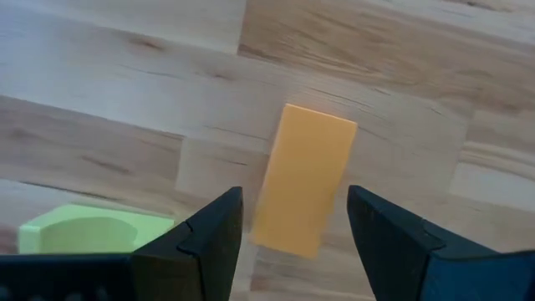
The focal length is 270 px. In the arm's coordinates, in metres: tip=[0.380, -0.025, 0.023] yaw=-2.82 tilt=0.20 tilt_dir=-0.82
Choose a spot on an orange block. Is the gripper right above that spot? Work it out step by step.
Orange block: at (303, 181)
Where the gripper would land: (299, 191)
Offset right in the picture ≈ 0.002 m
Offset up in the picture ≈ 0.005 m
Picture right, in the arm's axes = (cos(yaw), sin(yaw)) = (cos(-2.82), sin(-2.82)) = (-0.949, -0.316)
Picture up, in the arm's axes = (-sin(yaw), cos(yaw)) = (0.316, -0.949)
Move = offset right × picture right + offset up × picture up = 0.002 × (-0.949, -0.316) + 0.005 × (0.316, -0.949) = (0.000, -0.005) m
Target = tip + move = (0.380, -0.025) + (0.000, -0.005) = (0.380, -0.030) m
Distance to move = √(0.000² + (-0.005)²) = 0.005 m
Lined up (within 0.02 m)? 0.005 < 0.02, so yes
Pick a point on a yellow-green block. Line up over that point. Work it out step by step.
Yellow-green block: at (92, 230)
Where the gripper would land: (299, 191)
Offset right in the picture ≈ -0.101 m
Offset up in the picture ≈ -0.024 m
Picture right, in the arm's axes = (cos(yaw), sin(yaw)) = (cos(-2.82), sin(-2.82)) = (-0.949, -0.316)
Picture up, in the arm's axes = (-sin(yaw), cos(yaw)) = (0.316, -0.949)
Move = offset right × picture right + offset up × picture up = -0.101 × (-0.949, -0.316) + (-0.024) × (0.316, -0.949) = (0.088, 0.055) m
Target = tip + move = (0.380, -0.025) + (0.088, 0.055) = (0.468, 0.030) m
Distance to move = √(0.088² + 0.055²) = 0.104 m
Lined up before moving (within 0.02 m)? 0.104 ≥ 0.02, so no
